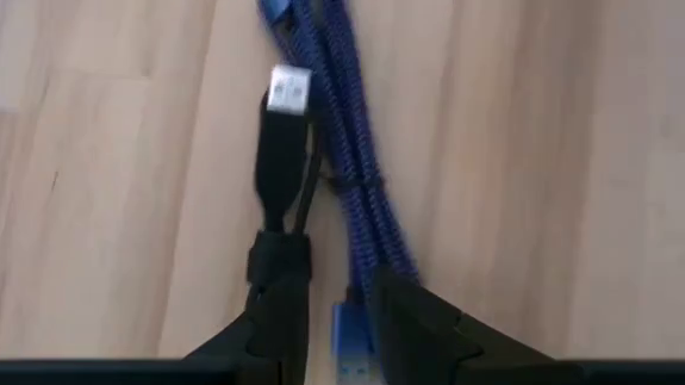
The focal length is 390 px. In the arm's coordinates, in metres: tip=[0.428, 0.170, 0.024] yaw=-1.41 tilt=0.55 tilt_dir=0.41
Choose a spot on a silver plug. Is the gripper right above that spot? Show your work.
Silver plug: at (284, 131)
Where the gripper would land: (347, 286)
Gap right in the image ≈ -0.018 m
Gap up in the image ≈ 0.049 m
Image right, in the arm's axes = (cos(yaw), sin(yaw)) = (cos(-1.41), sin(-1.41)) = (0.160, -0.987)
Image up, in the arm's axes = (-sin(yaw), cos(yaw)) = (0.987, 0.160)
Move = gap right * image right + gap up * image up = -0.018 * (0.160, -0.987) + 0.049 * (0.987, 0.160) = (0.045, 0.026) m
New position = tip + move = (0.428, 0.170) + (0.045, 0.026) = (0.473, 0.196) m
Distance to move = sqrt(0.045^2 + 0.026^2) = 0.052 m
Lined up (within 0.02 m)? 0.052 >= 0.02, so no
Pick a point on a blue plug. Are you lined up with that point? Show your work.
Blue plug: at (354, 356)
Where the gripper would land: (347, 286)
Gap right in the image ≈ 0.001 m
Gap up in the image ≈ -0.024 m
Image right, in the arm's axes = (cos(yaw), sin(yaw)) = (cos(-1.41), sin(-1.41)) = (0.160, -0.987)
Image up, in the arm's axes = (-sin(yaw), cos(yaw)) = (0.987, 0.160)
Move = gap right * image right + gap up * image up = 0.001 * (0.160, -0.987) + (-0.024) * (0.987, 0.160) = (-0.024, -0.005) m
New position = tip + move = (0.428, 0.170) + (-0.024, -0.005) = (0.404, 0.165) m
Distance to move = sqrt((-0.024)^2 + (-0.005)^2) = 0.025 m
Lined up (within 0.02 m)? 0.025 >= 0.02, so no
